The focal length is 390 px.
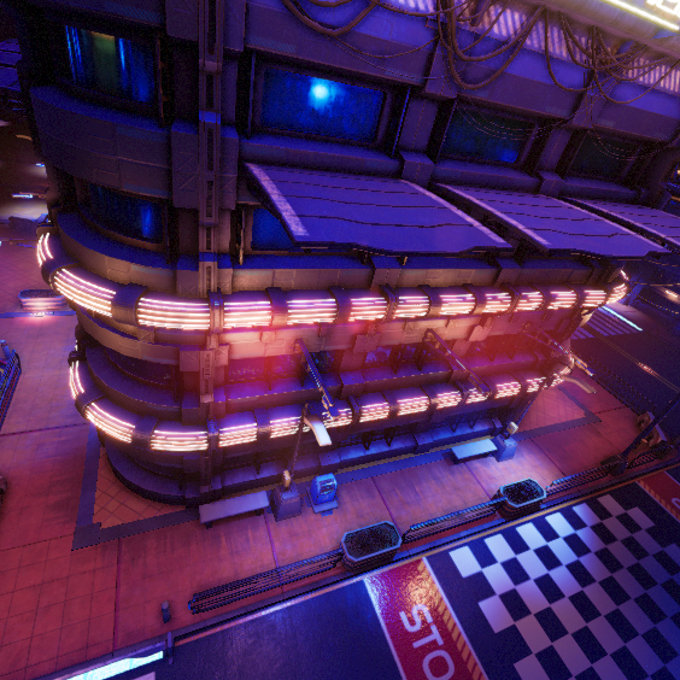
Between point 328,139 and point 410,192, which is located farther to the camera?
point 328,139

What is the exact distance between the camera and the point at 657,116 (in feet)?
39.2

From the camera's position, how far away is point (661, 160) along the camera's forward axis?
13.5 m

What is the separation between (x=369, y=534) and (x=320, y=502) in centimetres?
234

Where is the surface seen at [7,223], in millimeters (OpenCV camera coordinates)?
(-25924, -9090, 29155)

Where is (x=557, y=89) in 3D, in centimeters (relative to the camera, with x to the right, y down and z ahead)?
(573, -661, 1007)

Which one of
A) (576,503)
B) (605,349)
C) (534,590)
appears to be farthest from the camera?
(605,349)

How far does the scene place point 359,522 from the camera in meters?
15.8

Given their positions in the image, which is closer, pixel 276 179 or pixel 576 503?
pixel 276 179

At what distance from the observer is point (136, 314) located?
29.5 feet

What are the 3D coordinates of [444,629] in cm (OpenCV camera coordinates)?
(353, 984, 1360)

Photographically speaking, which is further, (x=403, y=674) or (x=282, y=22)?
(x=403, y=674)

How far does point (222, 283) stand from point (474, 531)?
569 inches

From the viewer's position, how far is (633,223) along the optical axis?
10.5m

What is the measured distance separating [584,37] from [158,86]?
32.4 ft

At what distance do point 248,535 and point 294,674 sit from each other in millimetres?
4299

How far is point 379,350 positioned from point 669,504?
58.9 ft

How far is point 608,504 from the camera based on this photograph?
63.7 ft

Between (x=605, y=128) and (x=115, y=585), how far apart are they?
68.1ft

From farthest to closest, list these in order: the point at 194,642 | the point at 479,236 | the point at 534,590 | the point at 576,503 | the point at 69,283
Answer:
the point at 576,503 > the point at 534,590 > the point at 194,642 > the point at 69,283 > the point at 479,236

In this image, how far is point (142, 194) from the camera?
8025 mm

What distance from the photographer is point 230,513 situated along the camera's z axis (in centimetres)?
1427

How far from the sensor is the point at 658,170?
13.6 m
